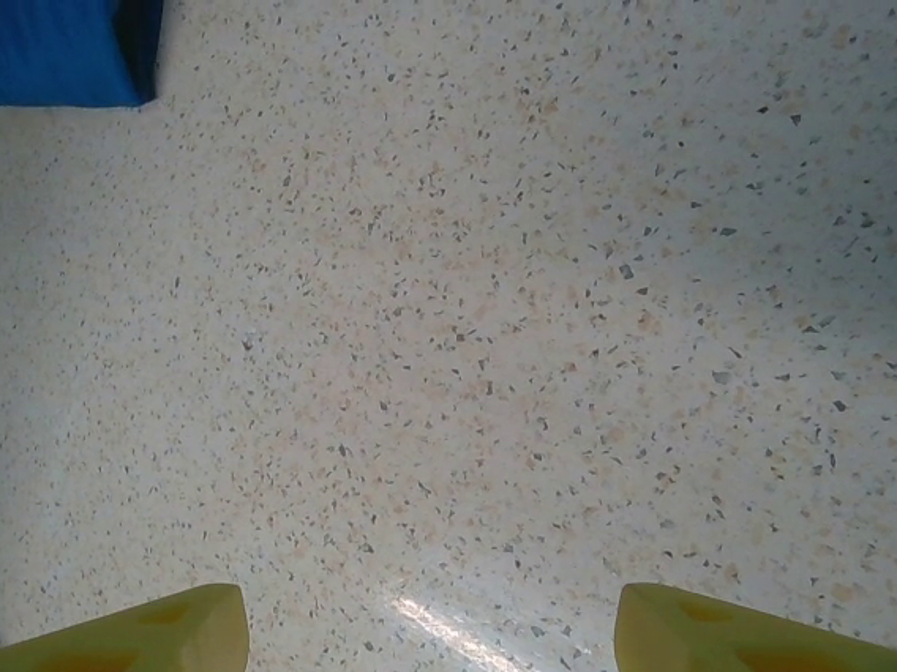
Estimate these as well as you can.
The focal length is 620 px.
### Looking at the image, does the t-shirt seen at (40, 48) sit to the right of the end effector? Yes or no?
no

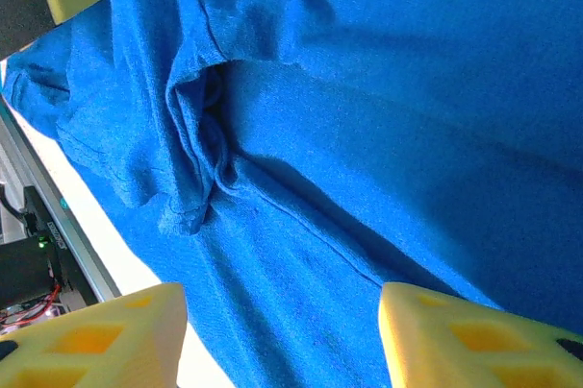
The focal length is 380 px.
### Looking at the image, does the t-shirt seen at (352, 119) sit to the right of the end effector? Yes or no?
yes

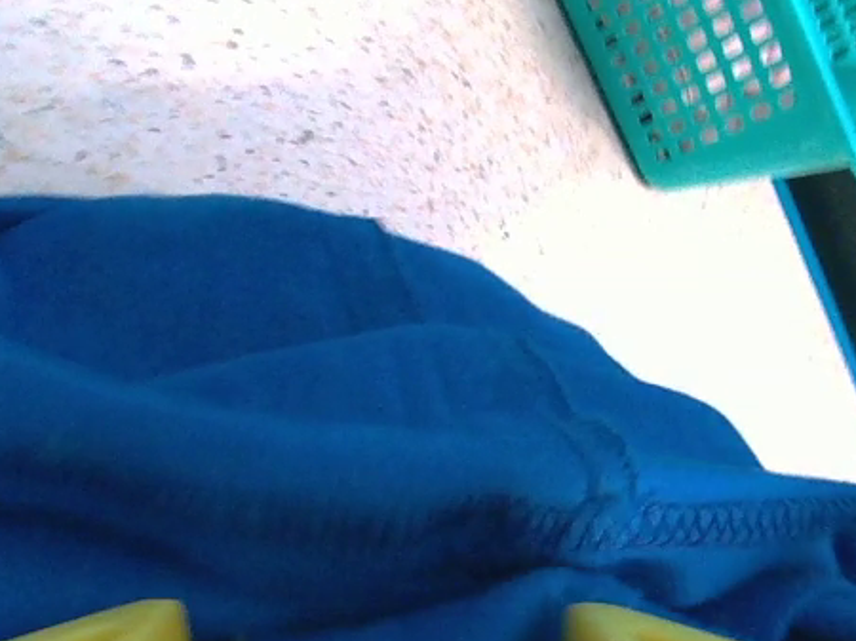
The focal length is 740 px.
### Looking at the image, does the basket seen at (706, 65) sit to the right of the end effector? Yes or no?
yes

